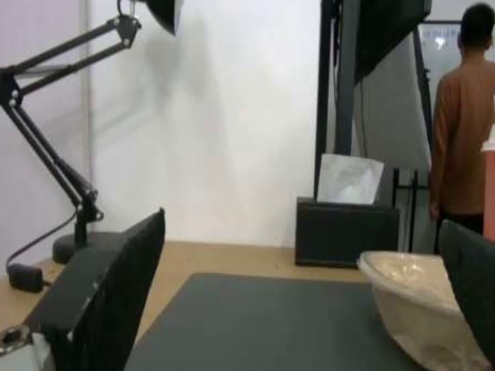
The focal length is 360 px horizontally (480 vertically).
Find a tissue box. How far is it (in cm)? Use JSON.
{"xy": [333, 233], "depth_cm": 67.6}
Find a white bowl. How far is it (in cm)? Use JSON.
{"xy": [419, 309], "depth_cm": 31.6}
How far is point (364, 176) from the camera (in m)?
0.714
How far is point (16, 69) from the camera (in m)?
0.638
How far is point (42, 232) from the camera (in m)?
0.836
